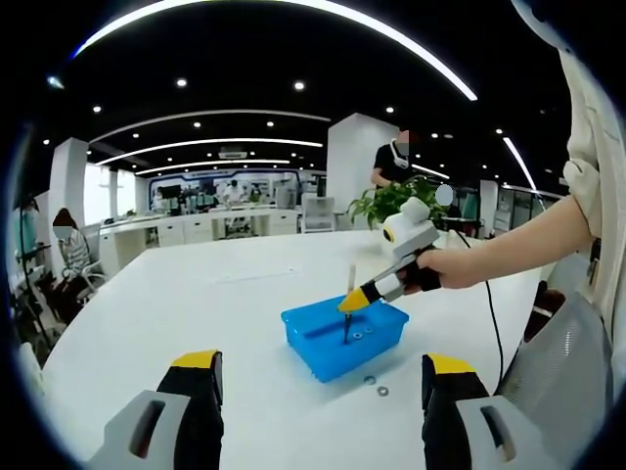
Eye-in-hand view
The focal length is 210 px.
Query: Which of these two is further from the camera: the surface at x=449, y=174, the surface at x=292, y=333? Reply in plain English.
Result: Between the surface at x=449, y=174 and the surface at x=292, y=333, the one lying at greater depth is the surface at x=449, y=174.
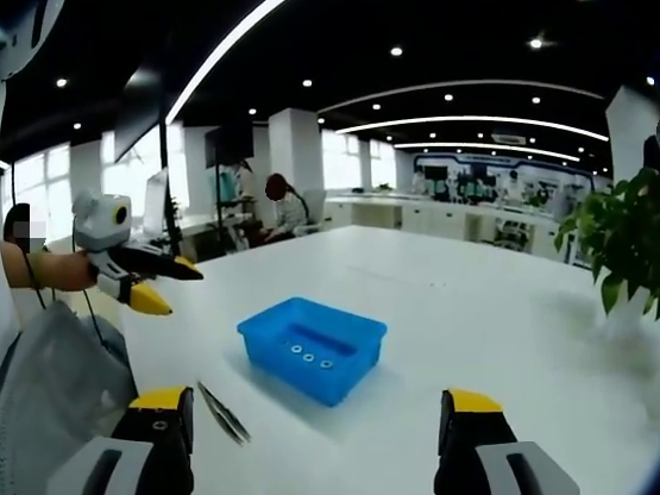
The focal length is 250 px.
Query: Which of these two is further from the camera: the surface at x=213, y=225, the surface at x=376, y=149? Reply in plain English.
Result: Between the surface at x=213, y=225 and the surface at x=376, y=149, the one lying at greater depth is the surface at x=376, y=149.
